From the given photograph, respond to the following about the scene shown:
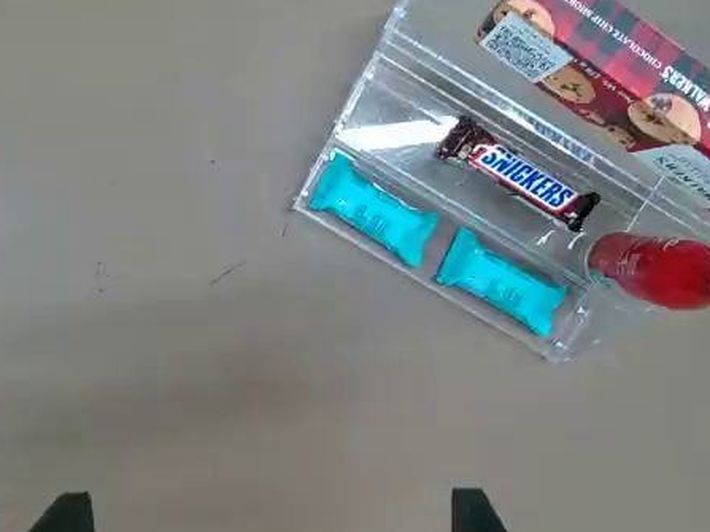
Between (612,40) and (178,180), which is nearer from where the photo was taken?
(612,40)

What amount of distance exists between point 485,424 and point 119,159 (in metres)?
0.465

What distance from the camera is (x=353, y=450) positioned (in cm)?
64.9

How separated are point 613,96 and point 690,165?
2.97 inches

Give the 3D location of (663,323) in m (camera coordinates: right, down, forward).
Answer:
(0.317, 0.059, 0.654)

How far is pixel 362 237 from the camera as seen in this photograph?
0.626 metres

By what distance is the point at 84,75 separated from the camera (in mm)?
594

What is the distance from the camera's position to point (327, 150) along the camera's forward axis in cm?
61.3

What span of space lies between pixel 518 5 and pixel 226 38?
1.043ft

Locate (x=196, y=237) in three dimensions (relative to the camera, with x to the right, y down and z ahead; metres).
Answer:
(-0.162, -0.029, 0.616)

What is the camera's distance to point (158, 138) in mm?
604

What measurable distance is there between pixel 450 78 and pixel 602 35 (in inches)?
5.43

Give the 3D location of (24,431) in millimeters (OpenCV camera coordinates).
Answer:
(-351, 176, 624)

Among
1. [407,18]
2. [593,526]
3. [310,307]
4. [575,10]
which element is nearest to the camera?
[575,10]

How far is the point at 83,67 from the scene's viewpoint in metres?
0.593

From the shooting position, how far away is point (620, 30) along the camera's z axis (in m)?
0.389

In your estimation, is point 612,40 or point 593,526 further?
point 593,526

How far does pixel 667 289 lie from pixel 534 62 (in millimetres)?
184

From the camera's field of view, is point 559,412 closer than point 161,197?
No

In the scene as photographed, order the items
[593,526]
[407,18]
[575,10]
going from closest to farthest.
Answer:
[575,10]
[407,18]
[593,526]

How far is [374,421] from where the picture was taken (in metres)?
0.647

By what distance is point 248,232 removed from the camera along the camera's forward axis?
2.031 feet

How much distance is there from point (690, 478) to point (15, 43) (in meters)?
0.829
